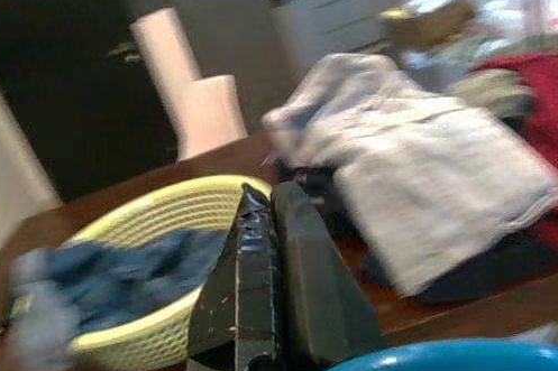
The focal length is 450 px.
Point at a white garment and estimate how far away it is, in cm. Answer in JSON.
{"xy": [435, 179], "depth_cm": 36.5}
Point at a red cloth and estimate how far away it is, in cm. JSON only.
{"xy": [547, 73], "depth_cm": 39.9}
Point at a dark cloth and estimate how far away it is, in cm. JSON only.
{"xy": [116, 286], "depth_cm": 46.9}
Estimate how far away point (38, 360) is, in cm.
35.0
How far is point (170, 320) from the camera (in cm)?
35.0
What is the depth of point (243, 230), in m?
0.082
